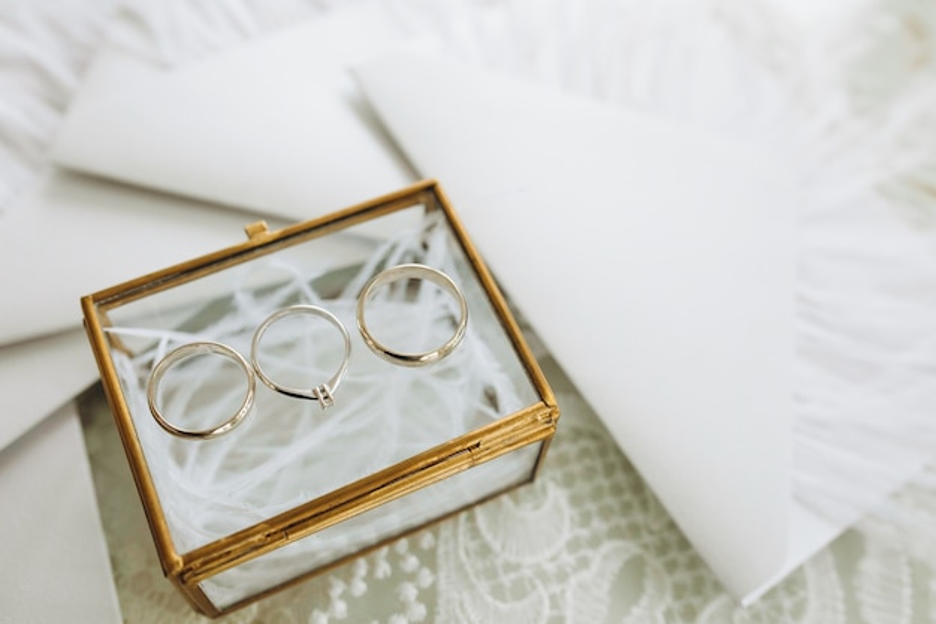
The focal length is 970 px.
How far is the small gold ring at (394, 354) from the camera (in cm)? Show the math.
Edges: (356, 314), (468, 314)
Actual size ≈ 2.2 cm
Size in pixels = 468 - 356 = 112 px
Depth = focal length · actual size / size in pixels = 970 · 2.2 / 112 = 19.1 cm
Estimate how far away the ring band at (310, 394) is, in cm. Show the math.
Edges: (253, 335), (347, 367)
Actual size ≈ 2.0 cm
Size in pixels = √((347 - 253)² + (367 - 335)²) = 99 px
Depth = focal length · actual size / size in pixels = 970 · 2.0 / 99 = 19.6 cm
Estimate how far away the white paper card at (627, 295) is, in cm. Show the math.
Edges: (398, 54), (782, 580)
Actual size ≈ 15.6 cm
Size in pixels = √((782 - 398)² + (580 - 54)²) = 651 px
Depth = focal length · actual size / size in pixels = 970 · 15.6 / 651 = 23.2 cm
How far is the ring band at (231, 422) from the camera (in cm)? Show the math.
Edges: (146, 390), (256, 390)
Actual size ≈ 2.2 cm
Size in pixels = 256 - 146 = 110 px
Depth = focal length · actual size / size in pixels = 970 · 2.2 / 110 = 19.4 cm
